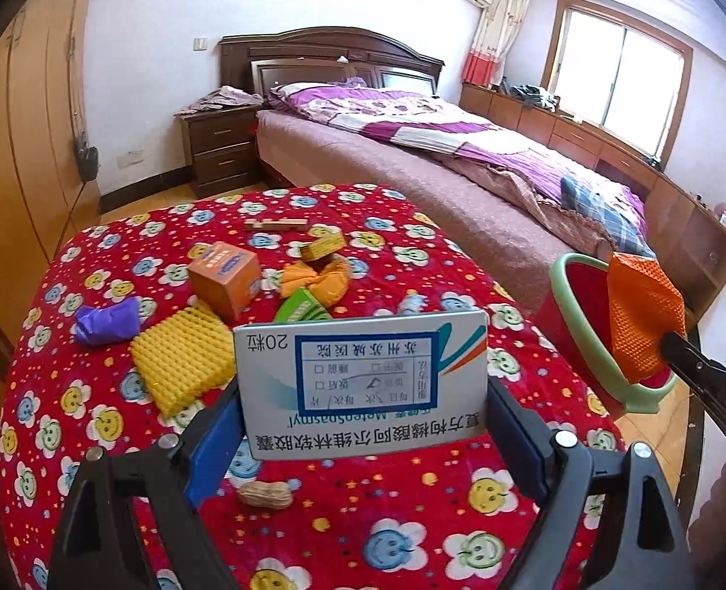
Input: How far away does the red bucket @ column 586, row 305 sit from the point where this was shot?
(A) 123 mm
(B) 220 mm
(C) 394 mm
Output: (C) 394 mm
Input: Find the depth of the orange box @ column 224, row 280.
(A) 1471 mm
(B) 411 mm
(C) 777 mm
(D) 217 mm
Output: (D) 217 mm
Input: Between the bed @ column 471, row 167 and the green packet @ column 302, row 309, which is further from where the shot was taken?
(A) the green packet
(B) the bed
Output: (B) the bed
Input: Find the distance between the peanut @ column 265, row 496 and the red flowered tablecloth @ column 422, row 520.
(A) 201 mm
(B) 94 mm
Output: (B) 94 mm
